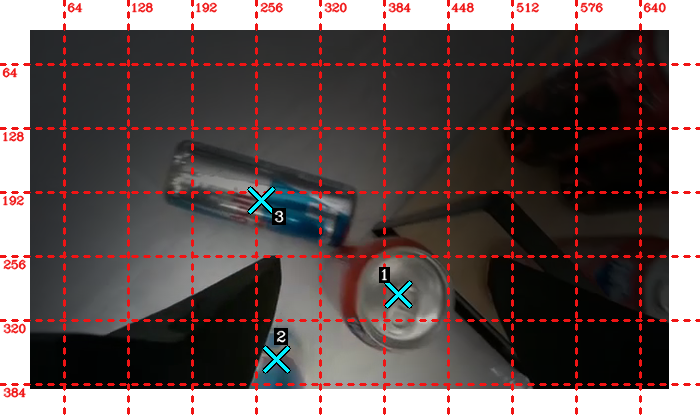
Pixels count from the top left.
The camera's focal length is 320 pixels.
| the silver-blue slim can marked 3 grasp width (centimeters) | 4.8 |
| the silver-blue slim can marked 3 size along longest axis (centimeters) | 13.8 |
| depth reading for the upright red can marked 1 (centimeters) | 18.1 |
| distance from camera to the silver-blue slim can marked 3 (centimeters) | 23.5 |
